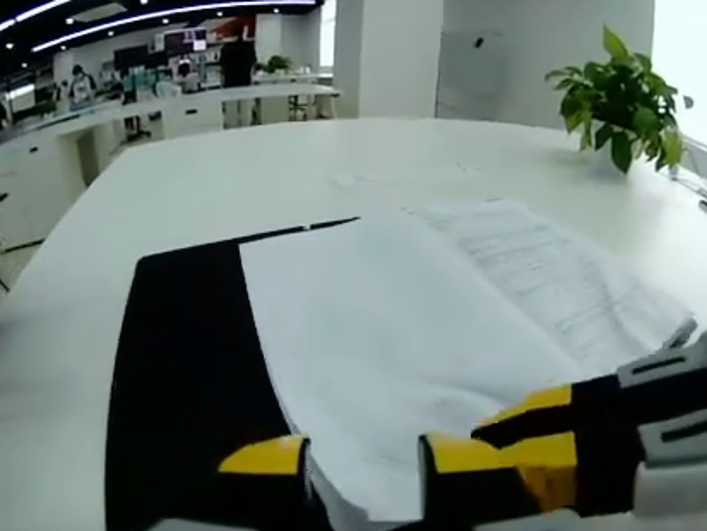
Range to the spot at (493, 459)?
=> 8.2 centimeters
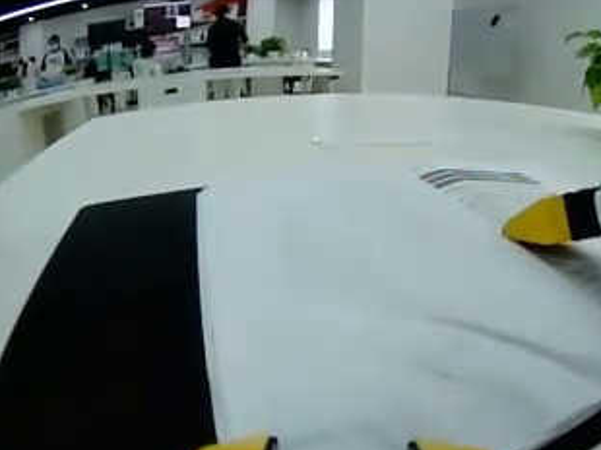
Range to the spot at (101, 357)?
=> 16.0 centimeters
